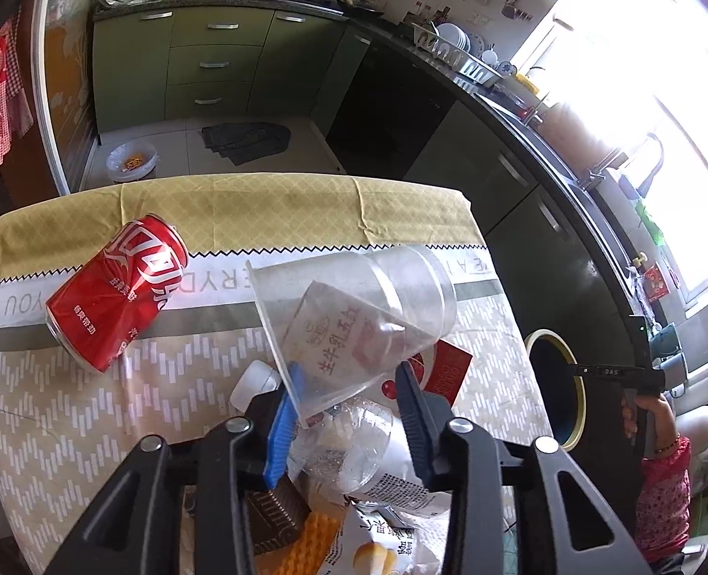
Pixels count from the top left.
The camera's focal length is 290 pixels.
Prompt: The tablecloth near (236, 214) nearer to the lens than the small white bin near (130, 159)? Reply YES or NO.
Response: YES.

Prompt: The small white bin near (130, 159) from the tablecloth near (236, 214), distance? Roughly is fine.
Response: 1.14 metres.

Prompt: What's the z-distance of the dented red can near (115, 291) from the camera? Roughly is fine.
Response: 0.13 metres.

